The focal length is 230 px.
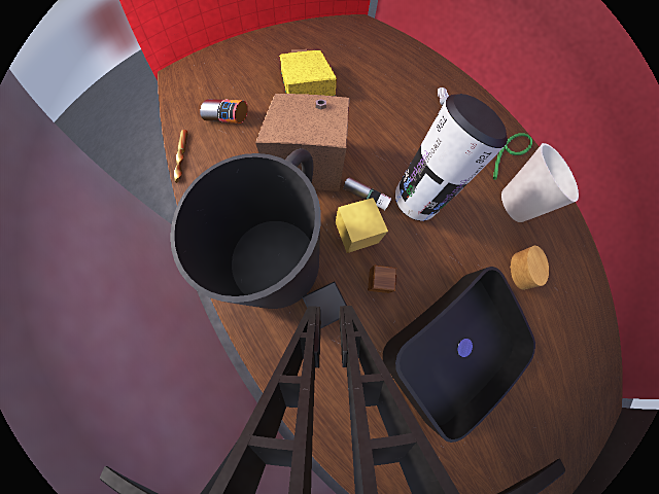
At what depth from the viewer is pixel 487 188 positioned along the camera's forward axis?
0.845ft

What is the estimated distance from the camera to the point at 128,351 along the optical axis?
0.309m

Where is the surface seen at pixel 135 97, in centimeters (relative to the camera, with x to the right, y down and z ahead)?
(-183.4, -141.6, 126.1)

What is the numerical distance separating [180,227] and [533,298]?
38.6 cm

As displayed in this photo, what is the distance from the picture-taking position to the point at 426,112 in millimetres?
294

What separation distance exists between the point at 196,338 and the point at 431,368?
0.726 m

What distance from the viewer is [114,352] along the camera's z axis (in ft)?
0.885

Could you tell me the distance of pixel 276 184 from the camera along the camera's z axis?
0.155m

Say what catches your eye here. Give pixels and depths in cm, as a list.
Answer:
- coin [464,347]: 19.2 cm
- cube [326,303]: 17.7 cm
- can [450,155]: 13.6 cm
- battery [367,192]: 22.6 cm
- mug [250,231]: 21.8 cm
- tray [453,375]: 18.5 cm

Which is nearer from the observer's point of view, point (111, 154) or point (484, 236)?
point (484, 236)

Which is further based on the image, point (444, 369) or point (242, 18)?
point (242, 18)

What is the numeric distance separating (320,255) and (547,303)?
32.7 centimetres

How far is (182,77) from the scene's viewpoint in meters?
0.312

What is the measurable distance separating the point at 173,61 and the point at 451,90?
25.32 inches

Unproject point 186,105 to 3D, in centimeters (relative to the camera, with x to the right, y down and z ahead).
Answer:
(-24.1, -23.9, 28.1)

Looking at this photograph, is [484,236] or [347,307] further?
[484,236]

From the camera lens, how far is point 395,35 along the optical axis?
39.9 centimetres

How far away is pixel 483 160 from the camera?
0.411 feet
